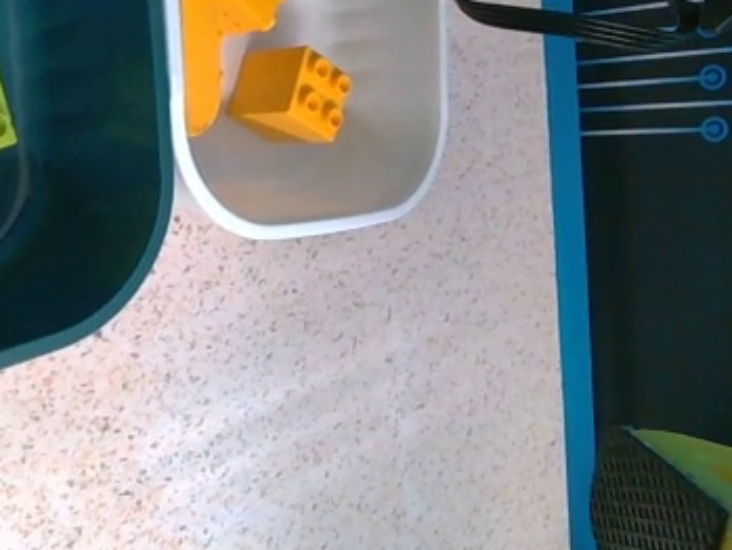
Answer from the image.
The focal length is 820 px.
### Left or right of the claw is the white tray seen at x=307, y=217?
right

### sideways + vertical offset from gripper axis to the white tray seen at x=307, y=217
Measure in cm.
right by 1.6 centimeters; down by 9.1 centimeters

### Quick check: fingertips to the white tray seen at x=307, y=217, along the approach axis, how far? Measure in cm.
21.3 centimeters

